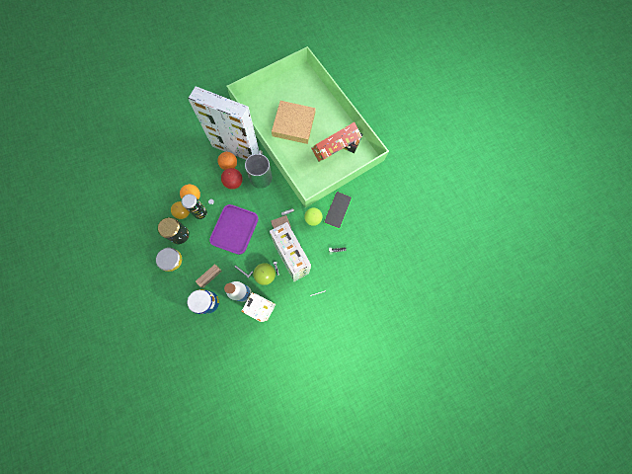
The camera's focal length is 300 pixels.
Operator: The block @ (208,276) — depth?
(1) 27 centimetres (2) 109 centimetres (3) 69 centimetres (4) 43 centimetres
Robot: 2
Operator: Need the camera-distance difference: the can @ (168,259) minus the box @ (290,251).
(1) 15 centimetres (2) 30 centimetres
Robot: 1
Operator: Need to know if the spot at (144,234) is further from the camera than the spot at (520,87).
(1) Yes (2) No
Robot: 2
